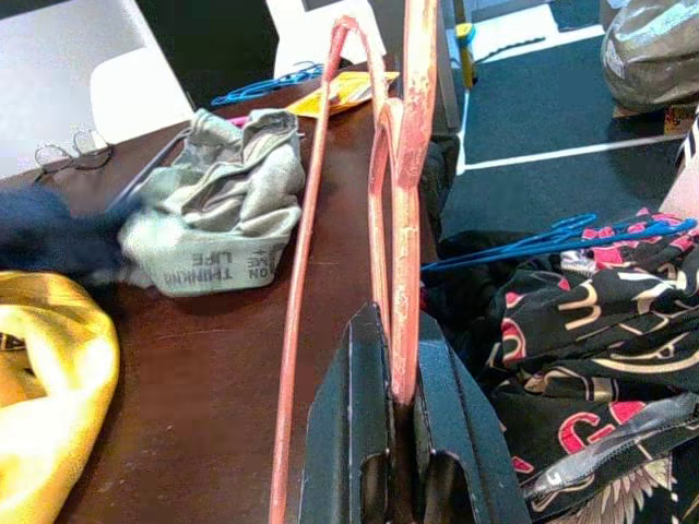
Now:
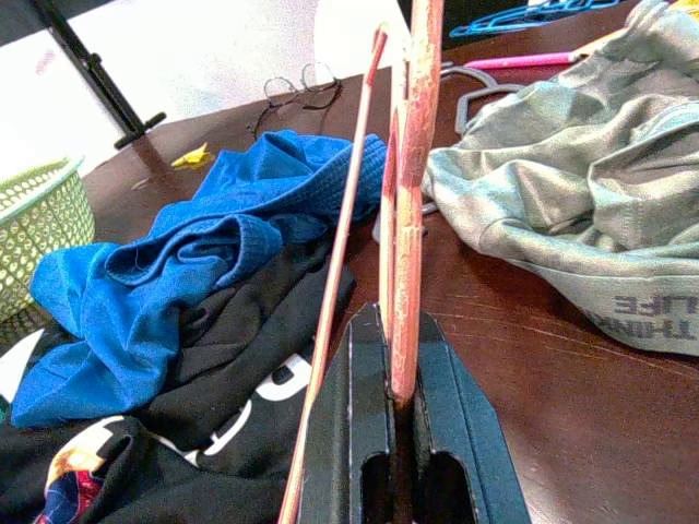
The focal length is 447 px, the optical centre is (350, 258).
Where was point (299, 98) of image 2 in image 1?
[75, 163]
